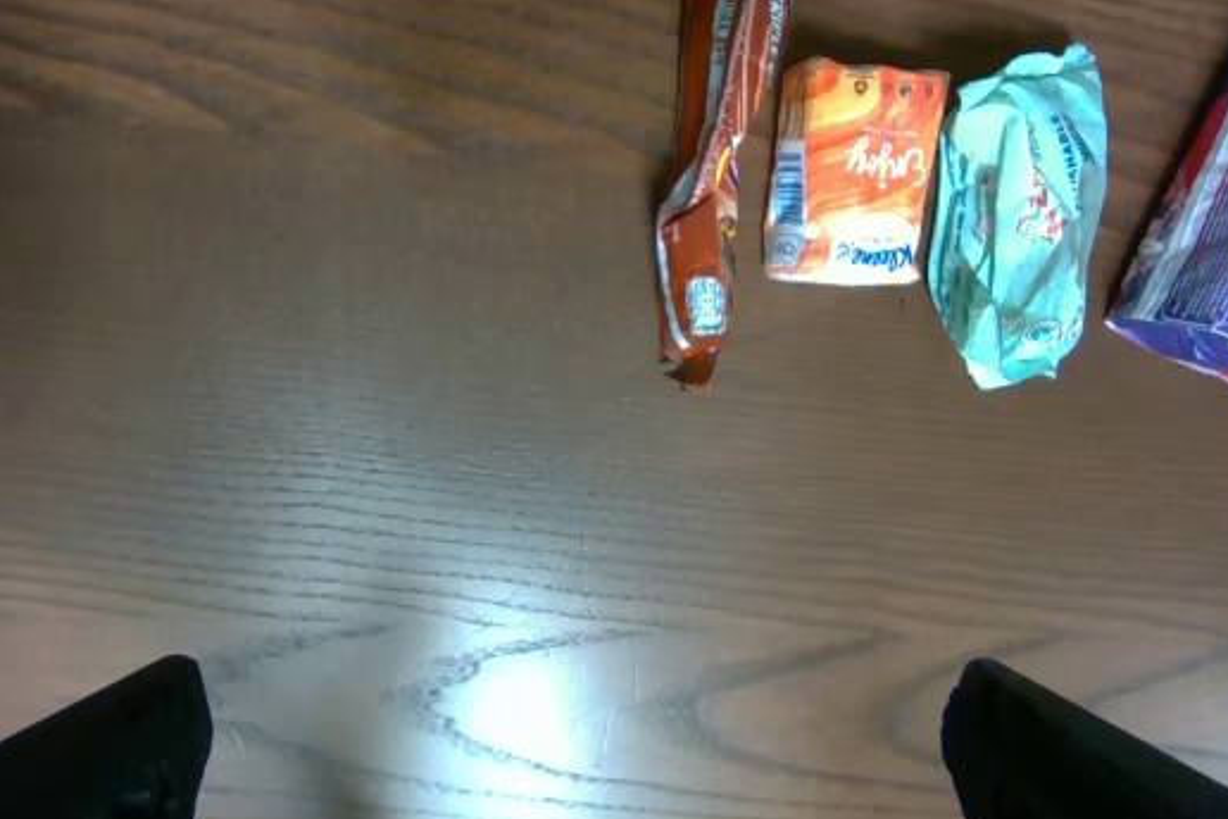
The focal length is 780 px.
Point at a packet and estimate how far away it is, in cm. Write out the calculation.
Pixel: (1026, 129)
Endpoints: (1000, 384), (1036, 55)
Span in the image = √((1036 - 1000)² + (384 - 55)²) = 331 px
True span ≈ 11.1 cm
Depth = focal length × true span / span in the image = 780 × 11.1 / 331 = 26.2 cm
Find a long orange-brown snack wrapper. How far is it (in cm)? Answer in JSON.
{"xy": [729, 41], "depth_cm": 24.7}
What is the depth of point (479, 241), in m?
0.28
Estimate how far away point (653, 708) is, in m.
0.33
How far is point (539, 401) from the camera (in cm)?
29.7
